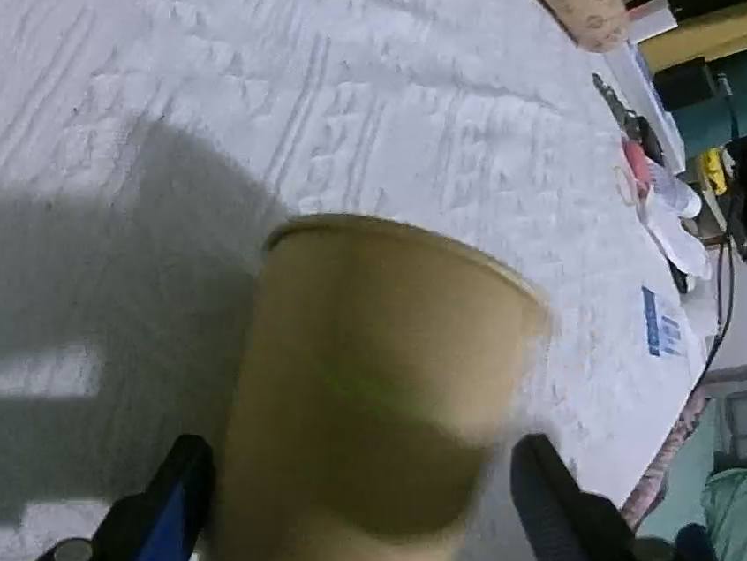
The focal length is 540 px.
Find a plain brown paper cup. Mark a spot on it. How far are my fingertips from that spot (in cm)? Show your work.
Where the fingertips would meet: pixel (359, 442), depth ~ 13.1 cm
Plain brown paper cup: pixel (393, 339), depth ~ 8.5 cm
Forward = object depth - fingertip depth = 8.5 - 13.1 = -4.6 cm
Right of the fingertips ~ 0.5 cm
Down from the fingertips ~ -2.9 cm
Distance = sqrt(forward**2 + right**2 + down**2) = sqrt((-4.6)**2 + 0.5**2 + (-2.9)**2) = 5.5 cm
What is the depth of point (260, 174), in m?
0.16
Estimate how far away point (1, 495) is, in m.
0.09
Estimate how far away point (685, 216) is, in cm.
49.3
